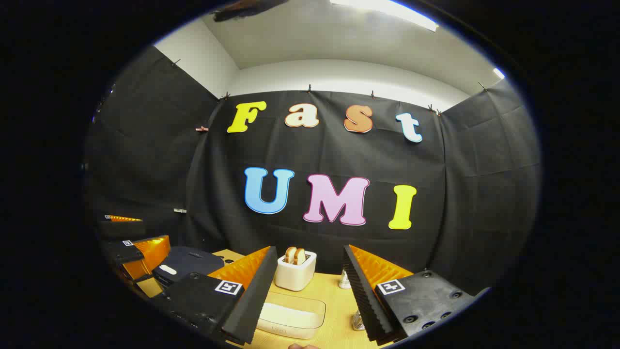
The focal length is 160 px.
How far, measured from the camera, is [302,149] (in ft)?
3.179

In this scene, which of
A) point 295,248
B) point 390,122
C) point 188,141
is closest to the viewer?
point 295,248

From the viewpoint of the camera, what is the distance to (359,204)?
0.850 m

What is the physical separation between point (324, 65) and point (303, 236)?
1.926 m

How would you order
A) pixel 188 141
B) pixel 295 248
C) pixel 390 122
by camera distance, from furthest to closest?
1. pixel 390 122
2. pixel 188 141
3. pixel 295 248

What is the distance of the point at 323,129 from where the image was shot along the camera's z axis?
3.269 ft

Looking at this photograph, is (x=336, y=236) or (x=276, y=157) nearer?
(x=336, y=236)

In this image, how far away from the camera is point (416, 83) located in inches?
46.89

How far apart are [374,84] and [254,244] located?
1878mm

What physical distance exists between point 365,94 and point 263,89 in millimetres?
994

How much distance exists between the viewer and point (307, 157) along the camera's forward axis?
0.954m

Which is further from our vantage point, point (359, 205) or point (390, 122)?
point (390, 122)

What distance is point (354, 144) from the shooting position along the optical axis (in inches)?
37.34

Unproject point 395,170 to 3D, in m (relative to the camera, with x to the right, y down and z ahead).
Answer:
(0.527, -0.057, 0.875)

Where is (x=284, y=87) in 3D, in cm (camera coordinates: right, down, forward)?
(-27.1, -99.3, 125.3)

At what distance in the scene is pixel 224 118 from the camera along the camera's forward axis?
1.003 metres

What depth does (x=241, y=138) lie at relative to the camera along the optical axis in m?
1.010

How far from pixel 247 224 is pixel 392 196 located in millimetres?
904

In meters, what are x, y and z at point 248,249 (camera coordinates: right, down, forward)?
(-0.402, 0.514, 0.832)

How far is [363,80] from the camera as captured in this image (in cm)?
123.6

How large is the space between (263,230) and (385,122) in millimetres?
1169

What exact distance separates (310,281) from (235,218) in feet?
2.057

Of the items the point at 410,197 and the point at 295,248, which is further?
the point at 410,197
